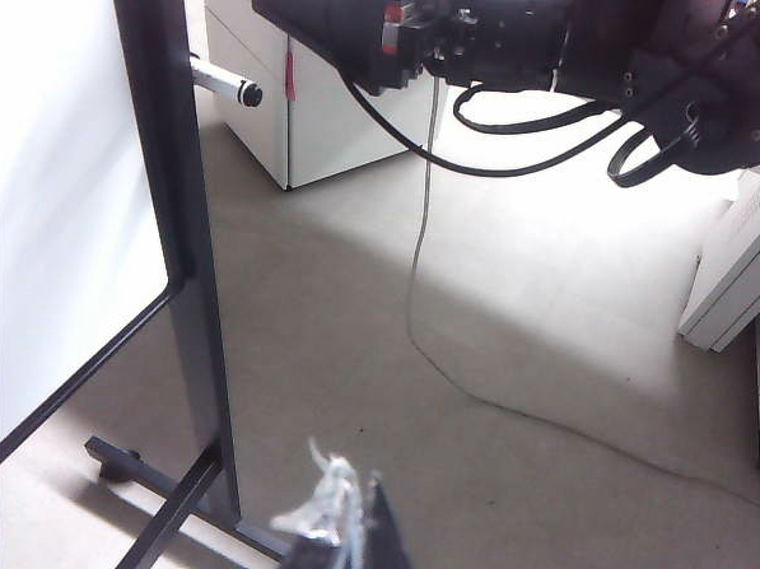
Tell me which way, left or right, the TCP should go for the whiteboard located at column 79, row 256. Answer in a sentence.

The lateral correction needed for the whiteboard is to the left.

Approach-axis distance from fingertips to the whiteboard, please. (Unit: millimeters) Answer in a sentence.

The gripper's remaining advance to be level with the whiteboard is 257 mm.

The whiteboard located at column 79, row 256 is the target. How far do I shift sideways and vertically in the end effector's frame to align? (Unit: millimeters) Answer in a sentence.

To center the whiteboard located at column 79, row 256 on the tool axis, the gripper moves 205 mm left and 94 mm down.

